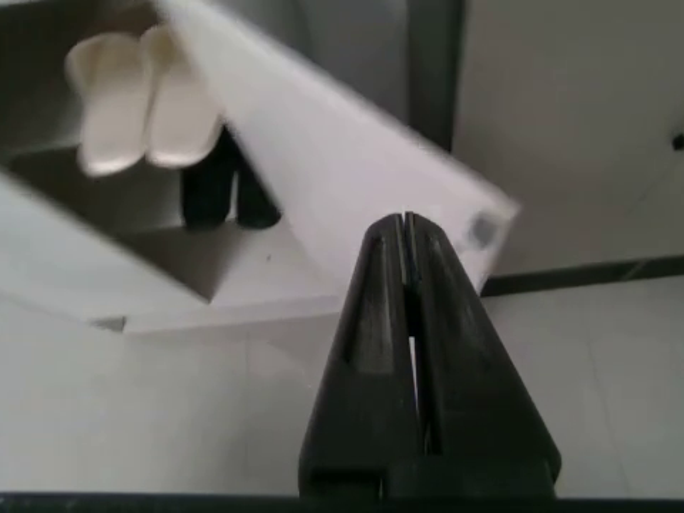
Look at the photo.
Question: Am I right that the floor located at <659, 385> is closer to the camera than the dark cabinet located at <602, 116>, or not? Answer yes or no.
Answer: no

